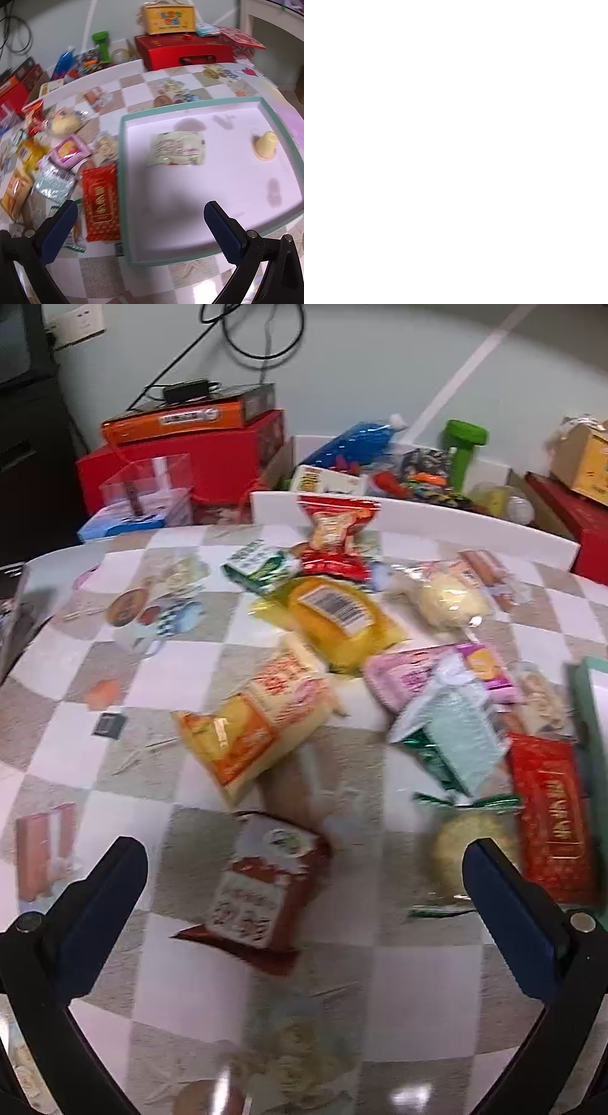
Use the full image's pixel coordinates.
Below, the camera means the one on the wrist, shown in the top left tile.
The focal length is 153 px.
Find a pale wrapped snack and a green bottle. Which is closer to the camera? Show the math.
Pale wrapped snack: at (178, 149), depth: about 21.3 cm
Green bottle: at (102, 44), depth: about 49.5 cm
Comparison: 21.3 < 49.5
Answer: pale wrapped snack
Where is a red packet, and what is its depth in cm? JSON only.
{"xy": [101, 202], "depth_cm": 20.4}
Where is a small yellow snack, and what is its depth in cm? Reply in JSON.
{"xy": [265, 145], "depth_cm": 17.4}
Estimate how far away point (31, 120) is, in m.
0.293
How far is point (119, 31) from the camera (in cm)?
49.3
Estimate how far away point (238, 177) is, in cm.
18.8
